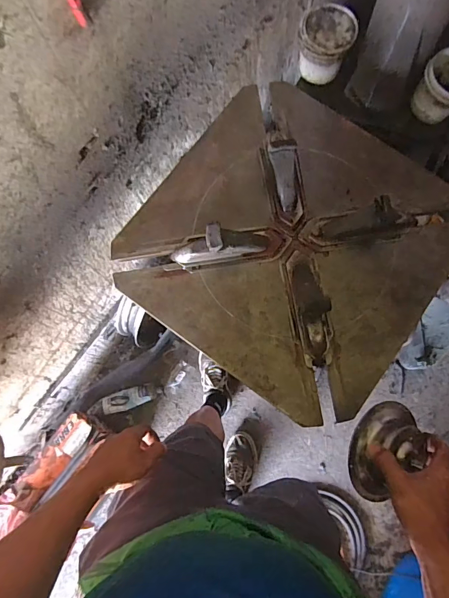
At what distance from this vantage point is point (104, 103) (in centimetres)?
73.9

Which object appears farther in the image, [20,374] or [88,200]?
[20,374]

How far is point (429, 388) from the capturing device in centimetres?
140.7

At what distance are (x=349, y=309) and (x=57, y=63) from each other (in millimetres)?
613

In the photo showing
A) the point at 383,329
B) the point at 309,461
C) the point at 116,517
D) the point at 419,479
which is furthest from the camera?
the point at 309,461

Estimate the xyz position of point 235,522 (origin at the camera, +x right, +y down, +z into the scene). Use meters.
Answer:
(0.015, 0.264, 0.449)

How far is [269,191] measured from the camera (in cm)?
81.4

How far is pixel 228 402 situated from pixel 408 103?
1.006 m

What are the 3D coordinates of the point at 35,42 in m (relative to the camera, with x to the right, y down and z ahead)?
(-0.246, -0.336, 0.566)

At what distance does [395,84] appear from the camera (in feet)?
3.194

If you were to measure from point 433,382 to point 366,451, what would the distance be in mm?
1059

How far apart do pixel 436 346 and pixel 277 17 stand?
1.053 meters

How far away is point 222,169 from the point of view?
0.831 meters

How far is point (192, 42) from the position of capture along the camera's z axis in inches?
34.33

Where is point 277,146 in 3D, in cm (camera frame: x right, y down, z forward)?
(10.4, -28.2, 76.0)

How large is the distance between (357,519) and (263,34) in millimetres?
1544

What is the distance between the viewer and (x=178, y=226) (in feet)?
2.638

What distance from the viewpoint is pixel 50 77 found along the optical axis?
2.009 ft

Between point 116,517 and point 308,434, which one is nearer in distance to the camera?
point 116,517

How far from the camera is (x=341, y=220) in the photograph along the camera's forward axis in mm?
789

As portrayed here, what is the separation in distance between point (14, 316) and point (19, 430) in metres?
0.478

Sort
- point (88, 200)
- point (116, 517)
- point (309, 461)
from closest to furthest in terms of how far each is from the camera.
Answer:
point (116, 517) < point (88, 200) < point (309, 461)

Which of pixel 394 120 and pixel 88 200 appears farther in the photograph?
pixel 394 120
